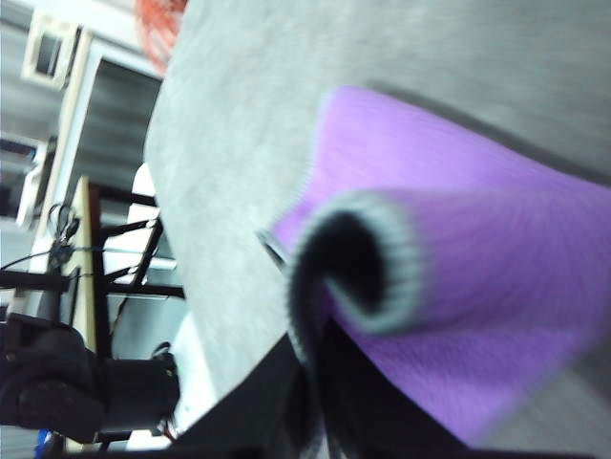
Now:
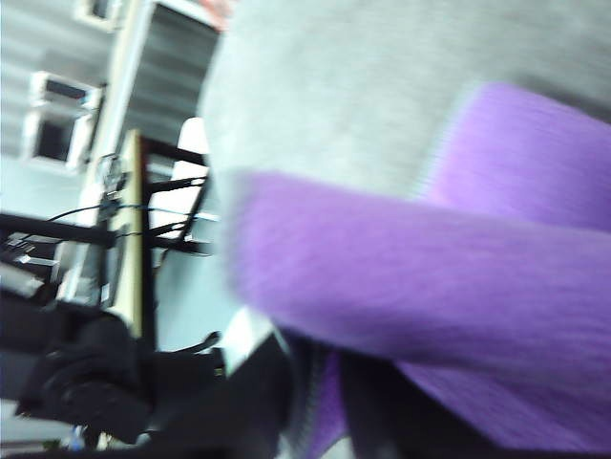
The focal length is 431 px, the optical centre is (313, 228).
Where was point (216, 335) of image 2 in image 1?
[167, 344]
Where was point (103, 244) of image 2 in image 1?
[57, 289]
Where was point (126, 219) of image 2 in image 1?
[78, 262]
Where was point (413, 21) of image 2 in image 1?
[303, 51]
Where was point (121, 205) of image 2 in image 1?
[73, 248]
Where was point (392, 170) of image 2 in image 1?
[295, 165]
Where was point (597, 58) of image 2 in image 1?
[410, 63]
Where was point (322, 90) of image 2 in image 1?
[243, 112]
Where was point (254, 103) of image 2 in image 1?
[191, 132]
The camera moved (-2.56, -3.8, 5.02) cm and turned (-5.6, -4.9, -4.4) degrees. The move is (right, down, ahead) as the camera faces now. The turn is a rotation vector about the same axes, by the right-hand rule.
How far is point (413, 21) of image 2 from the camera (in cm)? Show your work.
In image 1: (303, 51)
Lens distortion: small
Without the rotation = (303, 51) rotated by (5.6, 4.9, 4.4) degrees = (356, 0)
Parallax in x = 356 − 413 = -57 px
Pixels from centre = 356 − 313 = 43 px
Depth = (focal length × move right − pixels from centre × move ahead) ÷ parallax = (431 × (-2.56) − 43 × 5.02) ÷ (-57) = (-1103.36 − 215.86) ÷ (-57) = -1319.22 ÷ (-57) = 23.1 cm
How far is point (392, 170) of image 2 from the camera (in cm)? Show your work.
In image 1: (295, 165)
Lens distortion: small
Without the rotation = (295, 165) rotated by (5.6, 4.9, 4.4) degrees = (339, 121)
Parallax in x = 339 − 392 = -53 px
Pixels from centre = 339 − 313 = 26 px
Depth = (focal length × move right − pixels from centre × move ahead) ÷ parallax = (431 × (-2.56) − 26 × 5.02) ÷ (-53) = (-1103.36 − 130.52) ÷ (-53) = -1233.88 ÷ (-53) = 23.3 cm
